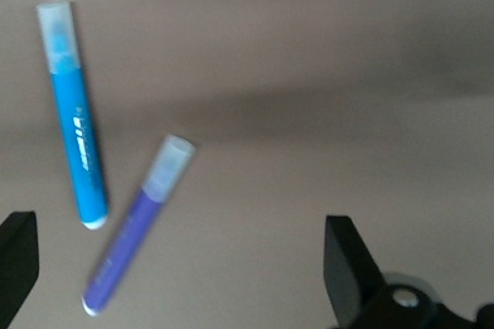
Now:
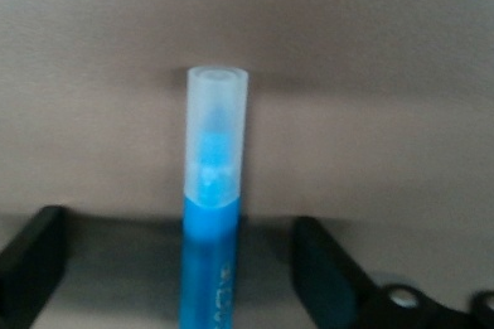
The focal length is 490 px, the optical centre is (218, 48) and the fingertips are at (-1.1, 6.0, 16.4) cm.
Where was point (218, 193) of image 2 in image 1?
[64, 65]
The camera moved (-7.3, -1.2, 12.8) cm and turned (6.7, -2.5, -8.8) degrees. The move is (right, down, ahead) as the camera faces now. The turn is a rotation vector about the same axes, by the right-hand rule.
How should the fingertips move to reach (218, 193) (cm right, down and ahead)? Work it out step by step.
In image 1: (64, 65)
Lens distortion: small
Without the rotation = (64, 65) rotated by (-6.7, 2.5, 8.8) degrees = (81, 100)
Disparity in x = 81 − 218 = -137 px
Pixels from centre = 81 − 218 = -137 px
Depth = (focal length × move right − pixels from centre × move ahead) / disparity = (490 × (-7.3) − (-137) × 12.8) / (-137) = (-3577 − (-1753.6)) / (-137) = -1823.4 / (-137) = 13.3 cm
Right of the camera = (x − centre x) × depth / focal length = (218 − 218) × 13.3 / 490 = 0.0 cm
Down from the camera = (y − centre y) × depth / focal length = (193 − 48) × 13.3 / 490 = 3.9 cm
From the fingertips = (right, down, depth) − fingertips = (0.0, 3.9, 13.3) − (-1.1, 6.0, 16.4) = (1.1, -2.1, -3.1) cm
Is that point where the fingertips would close? no
